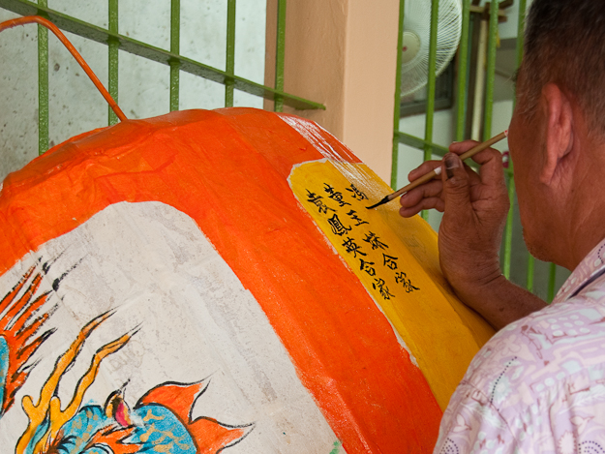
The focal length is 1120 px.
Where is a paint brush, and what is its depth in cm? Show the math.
Pixel: (439, 169)
Edges: (368, 209), (507, 132)
Size in pixels = √((507 - 368)² + (209 - 132)²) = 159 px
Real size ≈ 18.0 cm
Depth = focal length × real size / size in pixels = 1120 × 18.0 / 159 = 126.8 cm
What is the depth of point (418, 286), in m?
1.16
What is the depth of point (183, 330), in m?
0.98
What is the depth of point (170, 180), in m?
1.05
